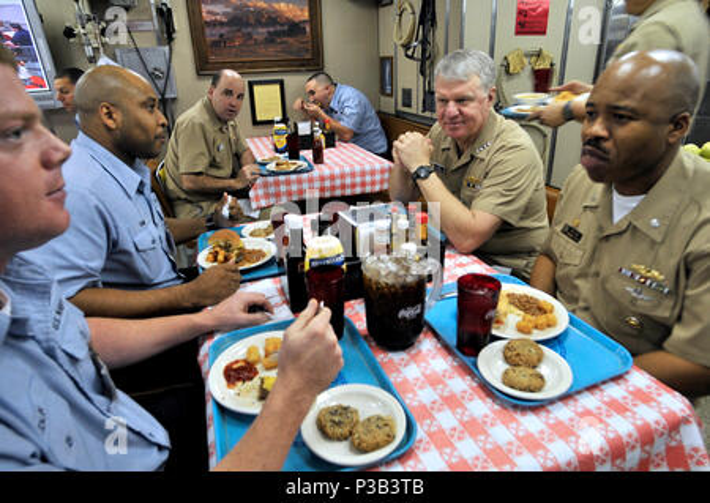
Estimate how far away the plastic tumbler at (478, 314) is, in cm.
97.3
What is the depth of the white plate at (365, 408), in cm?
82.0
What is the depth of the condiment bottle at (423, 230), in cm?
132.1
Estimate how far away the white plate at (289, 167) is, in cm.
296.9
